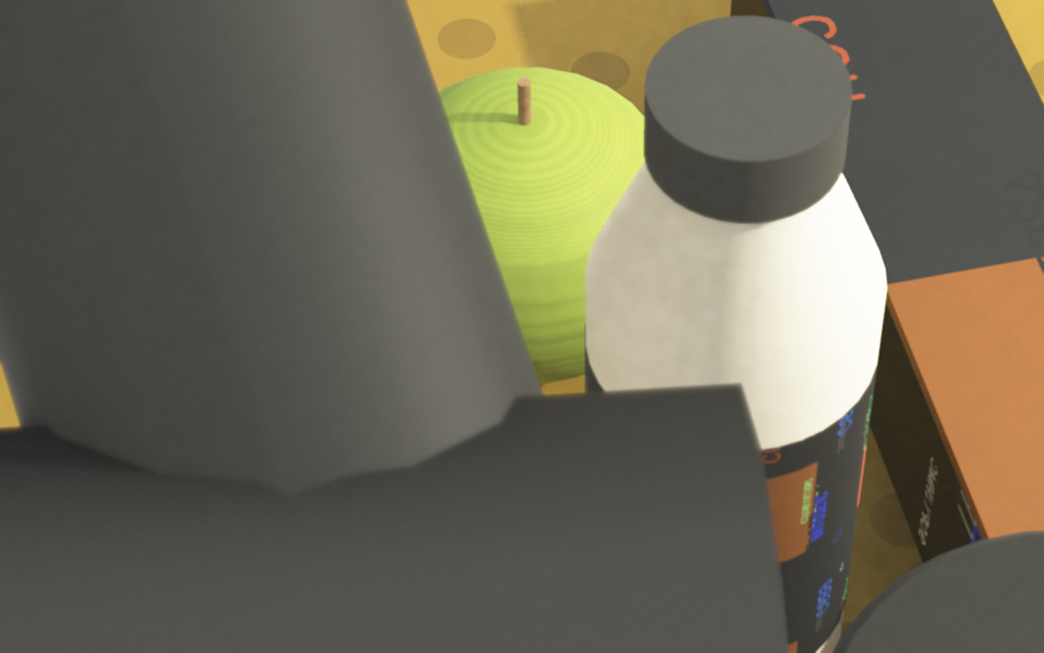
What depth does the camera see point [365, 495] at?
0.24 m
Is it point [525, 423] or the bottle @ [753, 280] that's closer to the camera?
Point [525, 423]
Compute the depth of point [882, 378] in camera coordinates.
0.50 m
